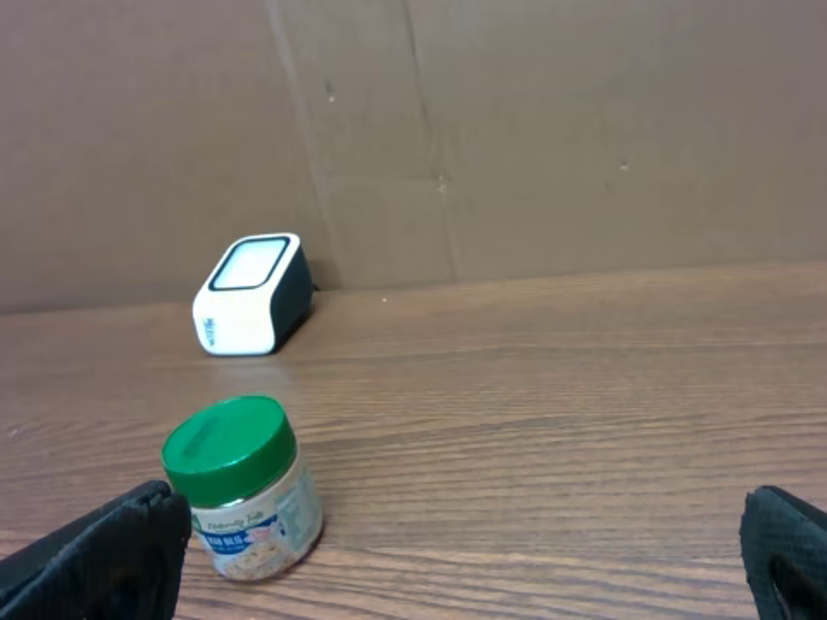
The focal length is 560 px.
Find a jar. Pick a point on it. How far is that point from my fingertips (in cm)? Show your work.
Where the fingertips would meet: at (474, 512), depth ≈ 9.5 cm
Jar: at (233, 464), depth ≈ 27.8 cm
Forward = object depth − fingertip depth = 27.8 − 9.5 = 18.3 cm
Right of the fingertips ≈ -12.1 cm
Down from the fingertips ≈ 4.3 cm
Straight-line distance = √(forward² + right² + down²) = √(18.3² + (-12.1)² + 4.3²) = 22.4 cm
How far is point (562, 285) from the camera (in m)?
0.61
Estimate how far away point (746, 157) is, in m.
0.54
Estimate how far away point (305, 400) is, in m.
0.48
